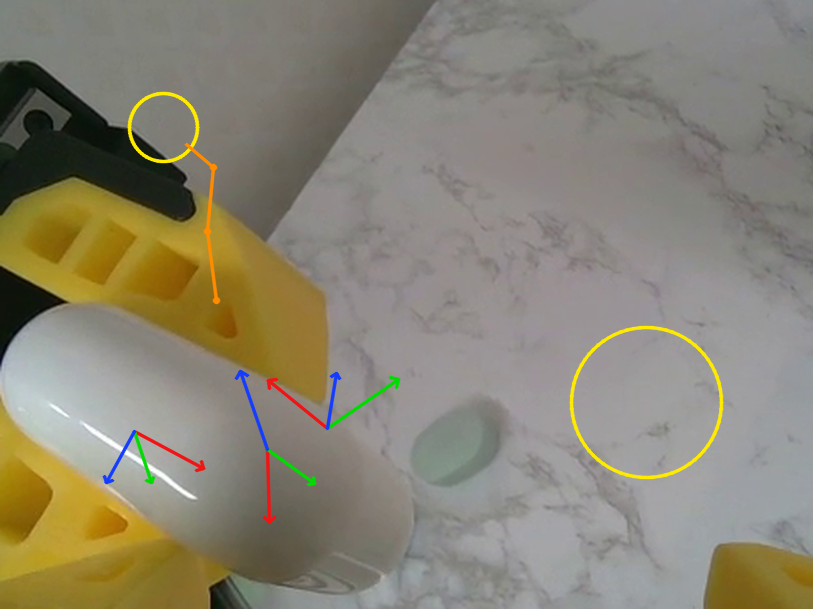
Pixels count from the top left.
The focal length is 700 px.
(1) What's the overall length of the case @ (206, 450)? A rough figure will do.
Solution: It's about 6 cm long.
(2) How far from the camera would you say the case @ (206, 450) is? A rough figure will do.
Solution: About 8 cm.
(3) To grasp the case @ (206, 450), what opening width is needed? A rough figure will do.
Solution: 2 cm
